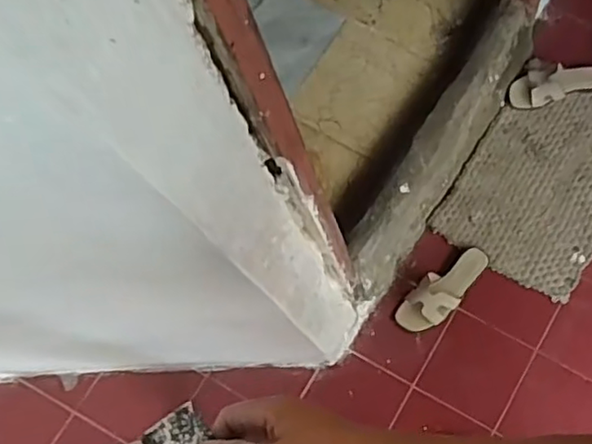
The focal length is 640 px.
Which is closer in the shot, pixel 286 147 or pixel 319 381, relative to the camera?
pixel 286 147

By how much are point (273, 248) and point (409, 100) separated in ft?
2.900

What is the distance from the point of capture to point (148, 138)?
1.708 ft

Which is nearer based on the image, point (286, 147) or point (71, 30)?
point (71, 30)

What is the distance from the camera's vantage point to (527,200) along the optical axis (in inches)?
57.66

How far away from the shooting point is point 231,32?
538 millimetres

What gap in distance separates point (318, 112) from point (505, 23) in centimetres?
50.9

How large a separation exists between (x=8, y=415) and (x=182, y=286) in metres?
0.481

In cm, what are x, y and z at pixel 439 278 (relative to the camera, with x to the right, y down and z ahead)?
(31.6, 12.3, 137.8)

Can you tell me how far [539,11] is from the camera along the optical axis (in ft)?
5.516

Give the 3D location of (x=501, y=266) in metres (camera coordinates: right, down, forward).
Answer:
(0.470, 0.100, 1.409)

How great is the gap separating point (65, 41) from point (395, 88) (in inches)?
51.96

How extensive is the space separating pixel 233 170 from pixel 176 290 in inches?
32.24

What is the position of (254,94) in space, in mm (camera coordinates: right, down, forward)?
(-31, -112, 616)

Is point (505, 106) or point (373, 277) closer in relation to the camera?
point (373, 277)

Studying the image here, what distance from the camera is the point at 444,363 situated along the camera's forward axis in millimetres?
1371

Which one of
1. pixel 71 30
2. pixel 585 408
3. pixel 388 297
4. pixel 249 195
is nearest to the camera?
pixel 71 30

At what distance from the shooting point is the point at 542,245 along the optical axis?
141.1 centimetres

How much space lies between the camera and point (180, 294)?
1415 millimetres

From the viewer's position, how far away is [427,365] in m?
1.378

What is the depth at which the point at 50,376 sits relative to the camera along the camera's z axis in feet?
5.064

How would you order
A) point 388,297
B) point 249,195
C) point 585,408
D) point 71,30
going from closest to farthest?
point 71,30 < point 249,195 < point 585,408 < point 388,297

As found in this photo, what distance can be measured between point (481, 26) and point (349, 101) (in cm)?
36.9
